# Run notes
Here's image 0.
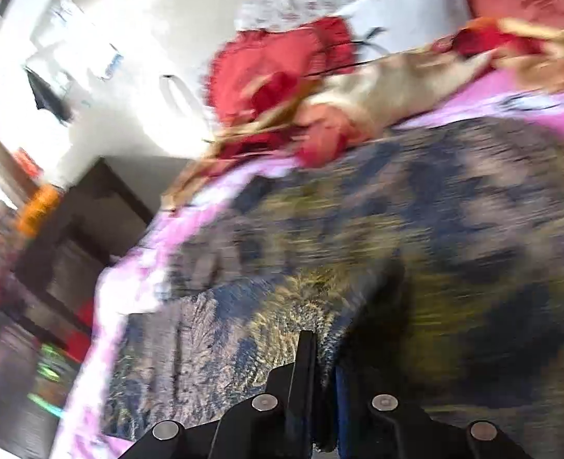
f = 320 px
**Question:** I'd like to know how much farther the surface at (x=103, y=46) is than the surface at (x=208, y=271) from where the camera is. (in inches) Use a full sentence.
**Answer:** The surface at (x=103, y=46) is farther from the camera than the surface at (x=208, y=271) by 33.9 inches.

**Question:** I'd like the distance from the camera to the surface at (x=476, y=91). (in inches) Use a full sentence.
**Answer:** From where the picture was taken, the surface at (x=476, y=91) is about 9.0 inches away.

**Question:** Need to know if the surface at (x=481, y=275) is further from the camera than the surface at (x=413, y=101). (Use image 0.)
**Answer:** no

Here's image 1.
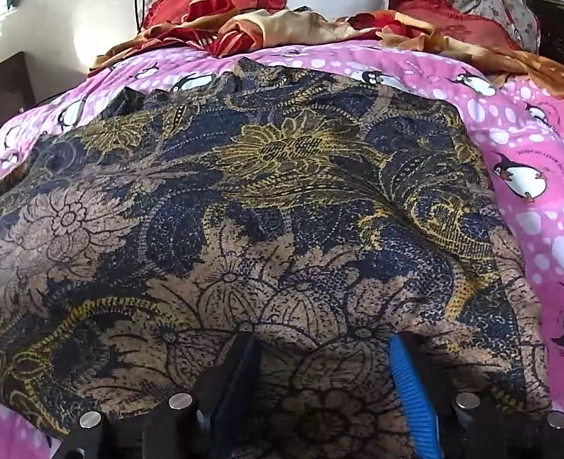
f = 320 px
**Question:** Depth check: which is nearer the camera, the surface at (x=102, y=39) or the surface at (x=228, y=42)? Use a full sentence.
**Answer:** Looking at the surface at (x=102, y=39) and the surface at (x=228, y=42), what sits nearer the lens is the surface at (x=228, y=42).

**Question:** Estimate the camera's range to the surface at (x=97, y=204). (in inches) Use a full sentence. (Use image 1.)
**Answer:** The distance between the lens and the surface at (x=97, y=204) is 7.0 inches.

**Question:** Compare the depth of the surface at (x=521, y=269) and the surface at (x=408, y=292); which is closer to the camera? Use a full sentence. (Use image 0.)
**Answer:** Weighing the surface at (x=521, y=269) against the surface at (x=408, y=292) for camera distance, the nearer is the surface at (x=521, y=269).

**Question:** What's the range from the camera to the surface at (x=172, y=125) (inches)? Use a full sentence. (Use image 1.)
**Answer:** Measured from the camera, the surface at (x=172, y=125) is 9.4 inches away.

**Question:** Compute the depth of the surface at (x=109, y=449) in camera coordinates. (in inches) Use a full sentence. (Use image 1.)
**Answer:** In camera coordinates, the surface at (x=109, y=449) has a depth of 2.3 inches.

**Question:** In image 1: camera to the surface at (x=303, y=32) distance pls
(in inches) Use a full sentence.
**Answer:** By my estimate, the surface at (x=303, y=32) is 14.3 inches from the camera.

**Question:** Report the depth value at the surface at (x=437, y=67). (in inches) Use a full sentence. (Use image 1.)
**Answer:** The range from the camera to the surface at (x=437, y=67) is 10.8 inches.

